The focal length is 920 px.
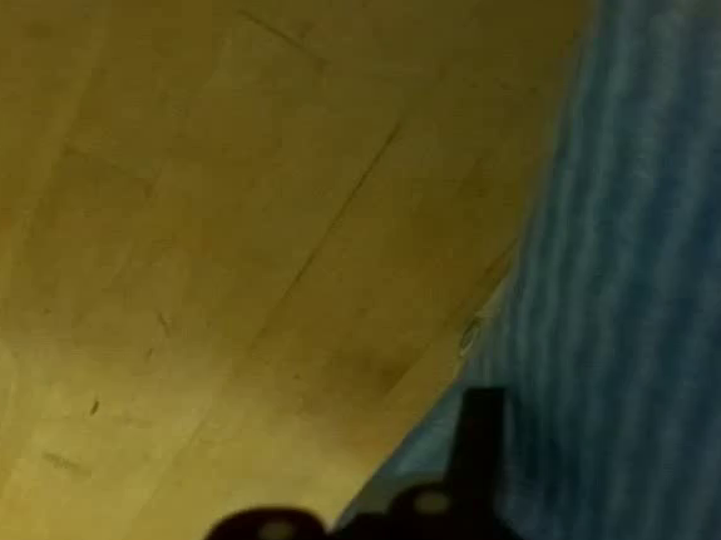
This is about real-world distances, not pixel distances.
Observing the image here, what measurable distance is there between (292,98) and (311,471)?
0.502 ft

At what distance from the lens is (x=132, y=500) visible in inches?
14.42

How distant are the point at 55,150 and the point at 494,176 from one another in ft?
0.383

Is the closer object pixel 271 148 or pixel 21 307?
pixel 271 148

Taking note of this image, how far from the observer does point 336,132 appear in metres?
0.252

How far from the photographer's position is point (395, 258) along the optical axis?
0.908 feet

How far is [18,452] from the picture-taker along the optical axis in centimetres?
35.3

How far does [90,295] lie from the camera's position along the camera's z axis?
0.301 meters

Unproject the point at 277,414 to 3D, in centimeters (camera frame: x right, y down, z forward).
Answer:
(-2.8, 5.0, 32.6)

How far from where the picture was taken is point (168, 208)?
275 mm

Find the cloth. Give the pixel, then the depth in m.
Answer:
(720,292), 0.149 m

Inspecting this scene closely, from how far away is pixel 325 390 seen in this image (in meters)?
0.316

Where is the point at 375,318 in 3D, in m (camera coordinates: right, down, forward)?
(0.005, 0.015, 0.293)

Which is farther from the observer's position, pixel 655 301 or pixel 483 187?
pixel 483 187

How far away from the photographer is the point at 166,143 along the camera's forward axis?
0.859 ft

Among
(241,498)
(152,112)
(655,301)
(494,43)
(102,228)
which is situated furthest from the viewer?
(241,498)

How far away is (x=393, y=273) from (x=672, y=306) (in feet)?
0.448

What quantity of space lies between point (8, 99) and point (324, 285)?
9.4 cm
